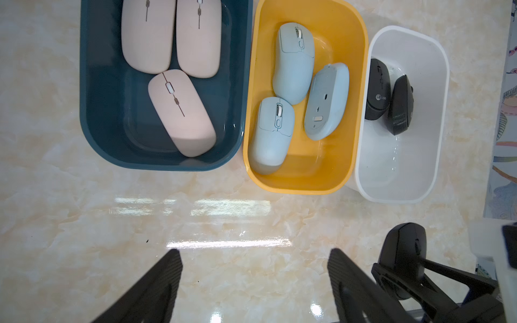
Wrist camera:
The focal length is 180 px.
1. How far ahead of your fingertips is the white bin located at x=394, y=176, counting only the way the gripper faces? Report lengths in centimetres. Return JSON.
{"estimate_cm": 23.6}
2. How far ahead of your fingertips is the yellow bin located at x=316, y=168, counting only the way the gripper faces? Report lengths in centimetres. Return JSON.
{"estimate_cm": 20.6}
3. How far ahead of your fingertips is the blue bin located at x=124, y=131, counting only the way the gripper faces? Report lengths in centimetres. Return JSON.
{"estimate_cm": 16.3}
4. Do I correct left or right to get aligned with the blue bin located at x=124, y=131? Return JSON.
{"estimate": "left"}
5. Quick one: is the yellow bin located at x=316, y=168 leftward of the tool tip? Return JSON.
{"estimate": false}
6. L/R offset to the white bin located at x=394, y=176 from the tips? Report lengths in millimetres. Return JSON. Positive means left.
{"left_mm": -267}
